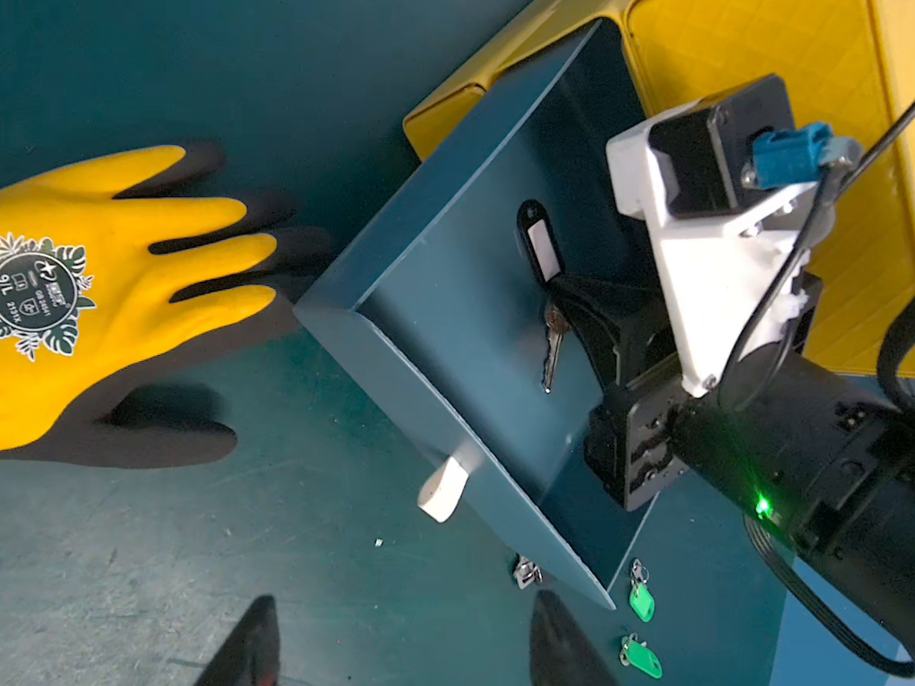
Input: Were the silver key at (x=553, y=348) moved across to the gripper's other side, would it appear right of the gripper in the image?
[1] yes
[2] no
Output: [2] no
Input: Shifting the gripper to the camera's left: is that moving closer to the white label at (x=540, y=244)?
[1] yes
[2] no
Output: [2] no
Input: Suppose the image is mirrored top-to-bottom; is the white label at (x=540, y=244) then positioned higher in it than the silver key at (x=553, y=348)?
[1] yes
[2] no
Output: [2] no
Input: Looking at a see-through print of this image from the printed side, is the yellow work glove at (x=33, y=300) to the left or right of the silver key at (x=553, y=348)?
[1] left
[2] right
Output: [1] left
Input: Suppose the picture is drawn on a screen starting at its bottom row. Which shows up first, the white label at (x=540, y=244) or the silver key at (x=553, y=348)?
[1] the silver key
[2] the white label
Output: [1] the silver key
Input: Camera's view: is leftward or rightward the way to push the white label at (x=540, y=244) so it ends up touching the yellow work glove at (x=33, y=300)?
[1] leftward
[2] rightward
Output: [1] leftward
